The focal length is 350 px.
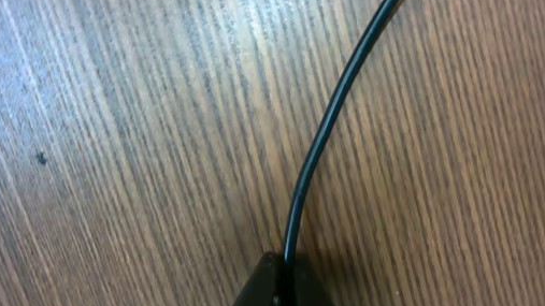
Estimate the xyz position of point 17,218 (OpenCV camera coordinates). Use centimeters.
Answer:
(-7.3, 1.9, 10.2)

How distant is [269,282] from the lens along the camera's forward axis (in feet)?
0.25

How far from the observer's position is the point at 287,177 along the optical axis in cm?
9.9

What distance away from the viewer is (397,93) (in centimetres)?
9.7

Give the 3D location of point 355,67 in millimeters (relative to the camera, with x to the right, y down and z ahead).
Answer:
(23, -24, 95)

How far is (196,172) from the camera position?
0.10 meters

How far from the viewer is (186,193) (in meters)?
0.10

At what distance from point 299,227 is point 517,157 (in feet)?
0.22

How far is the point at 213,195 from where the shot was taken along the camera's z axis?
100mm

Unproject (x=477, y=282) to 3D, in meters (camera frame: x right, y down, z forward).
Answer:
(0.061, 0.038, 0.100)

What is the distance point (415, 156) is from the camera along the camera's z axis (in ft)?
0.32

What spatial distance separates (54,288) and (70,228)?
0.02 m

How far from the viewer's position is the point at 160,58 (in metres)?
0.10

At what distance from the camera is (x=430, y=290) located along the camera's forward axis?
10.1 centimetres

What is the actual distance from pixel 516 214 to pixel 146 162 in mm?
108

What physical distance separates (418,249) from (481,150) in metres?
0.03

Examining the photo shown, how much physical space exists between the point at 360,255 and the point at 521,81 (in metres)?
0.07

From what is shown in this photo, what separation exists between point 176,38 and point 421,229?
89 mm
